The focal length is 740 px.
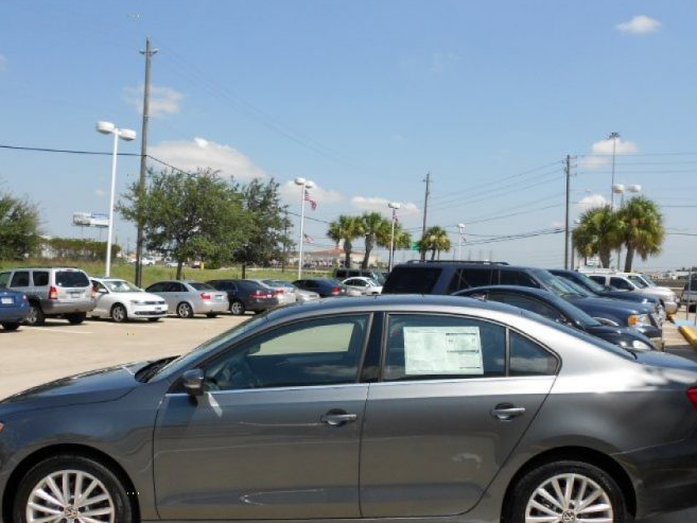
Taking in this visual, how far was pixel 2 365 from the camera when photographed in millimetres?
12638

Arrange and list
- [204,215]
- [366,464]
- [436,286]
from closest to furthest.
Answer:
[366,464], [436,286], [204,215]

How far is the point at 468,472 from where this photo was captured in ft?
14.2

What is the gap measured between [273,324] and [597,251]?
5081cm

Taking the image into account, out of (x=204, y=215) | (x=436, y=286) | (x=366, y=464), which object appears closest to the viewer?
(x=366, y=464)

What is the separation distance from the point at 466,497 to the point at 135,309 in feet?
67.9

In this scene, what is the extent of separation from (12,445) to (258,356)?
154 centimetres

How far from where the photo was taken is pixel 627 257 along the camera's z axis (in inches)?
1898

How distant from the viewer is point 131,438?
14.1 feet

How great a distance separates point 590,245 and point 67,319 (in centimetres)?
3885

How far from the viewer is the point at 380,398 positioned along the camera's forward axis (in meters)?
4.34

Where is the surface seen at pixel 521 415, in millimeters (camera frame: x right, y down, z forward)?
(1011, 900, 4339)

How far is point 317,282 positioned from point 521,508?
3190cm

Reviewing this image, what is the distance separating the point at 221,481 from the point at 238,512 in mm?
212

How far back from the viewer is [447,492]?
14.2 ft

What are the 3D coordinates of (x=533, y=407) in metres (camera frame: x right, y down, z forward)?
(1.08, 0.86, 4.35)

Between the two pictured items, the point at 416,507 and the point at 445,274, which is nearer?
the point at 416,507

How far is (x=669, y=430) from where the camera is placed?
442 cm

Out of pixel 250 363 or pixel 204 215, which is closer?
pixel 250 363

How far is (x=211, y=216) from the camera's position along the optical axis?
1359 inches

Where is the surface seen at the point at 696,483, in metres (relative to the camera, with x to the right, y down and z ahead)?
(2.08, 1.33, 4.44)

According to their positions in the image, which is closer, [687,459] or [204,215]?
[687,459]

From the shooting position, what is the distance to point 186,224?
34.6 meters
